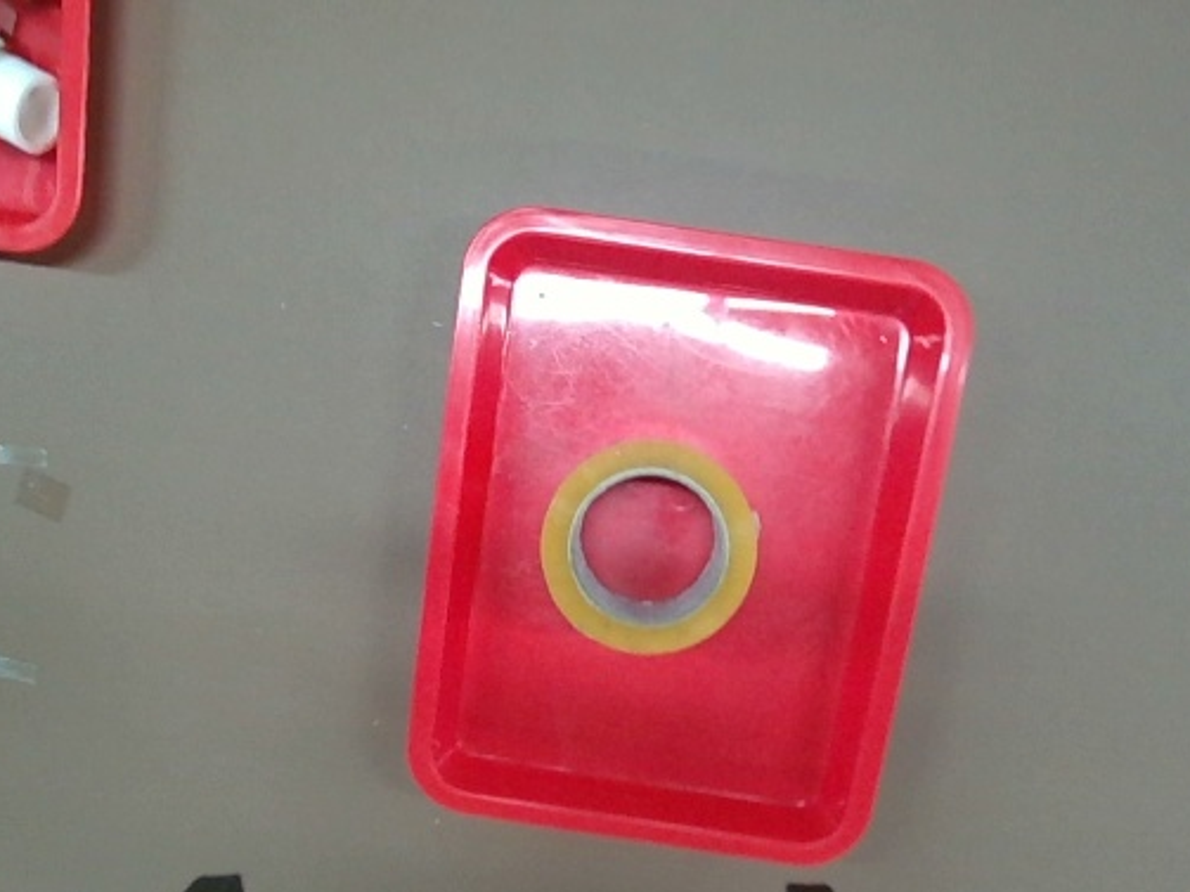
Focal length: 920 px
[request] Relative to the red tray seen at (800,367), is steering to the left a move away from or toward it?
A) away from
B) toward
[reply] A) away from
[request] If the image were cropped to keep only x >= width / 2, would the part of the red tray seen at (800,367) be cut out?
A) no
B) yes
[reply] A) no
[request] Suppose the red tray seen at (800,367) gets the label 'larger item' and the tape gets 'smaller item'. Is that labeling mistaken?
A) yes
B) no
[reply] B) no
